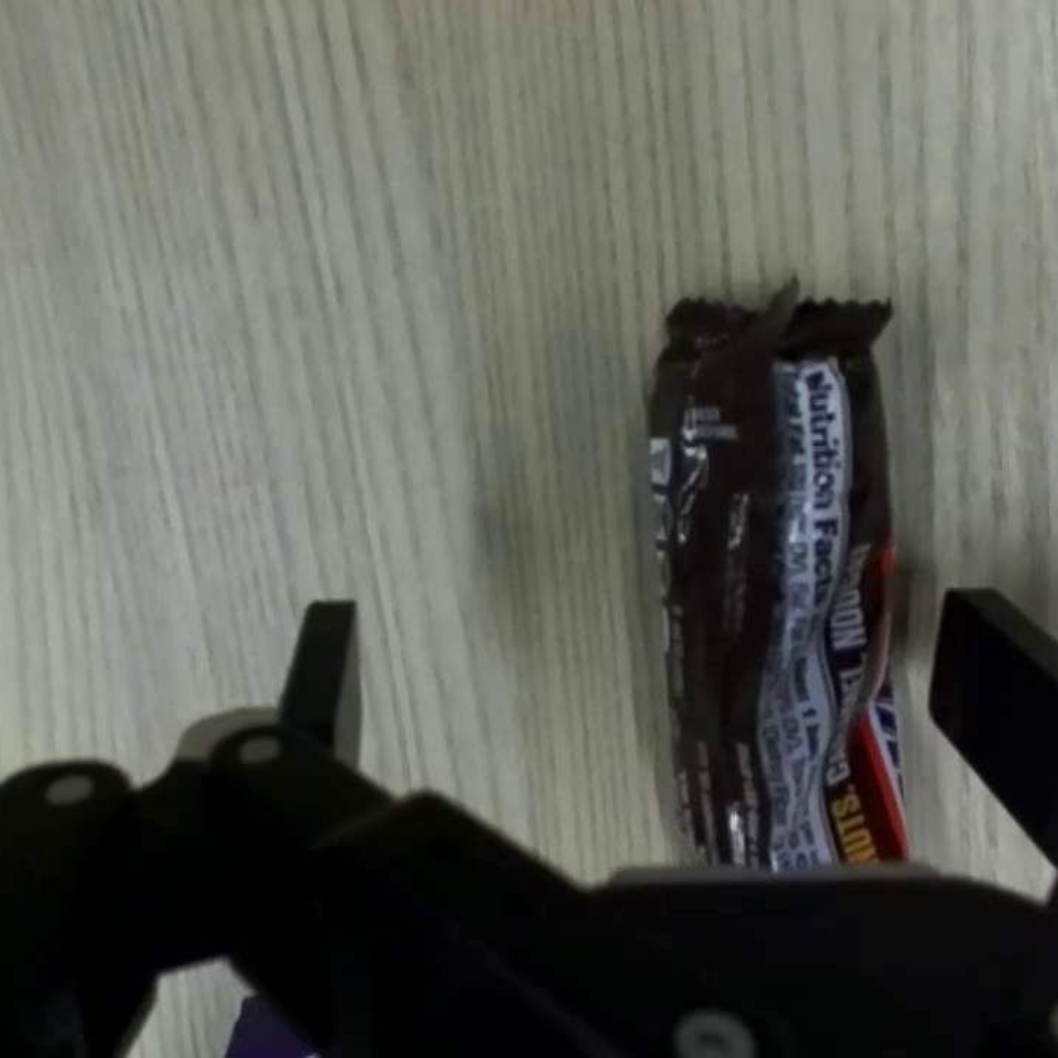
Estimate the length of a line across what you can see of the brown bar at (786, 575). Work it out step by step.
Real size ≈ 3.3 cm
Endpoints: (660, 579), (889, 573)
Size in pixels = √((889 − 660)² + (579 − 573)²) = 229 px
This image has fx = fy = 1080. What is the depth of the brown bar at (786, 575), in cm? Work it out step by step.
Distance from the camera = focal length × real size / size in pixels = 1080 × 3.3 / 229 = 15.6 cm
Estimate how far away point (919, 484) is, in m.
0.173
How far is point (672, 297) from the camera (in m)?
0.176
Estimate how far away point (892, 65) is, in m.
0.164
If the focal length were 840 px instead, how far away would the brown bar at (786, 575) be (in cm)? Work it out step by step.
Distance from the camera = focal length × real size / size in pixels = 840 × 3.3 / 229 = 12.1 cm
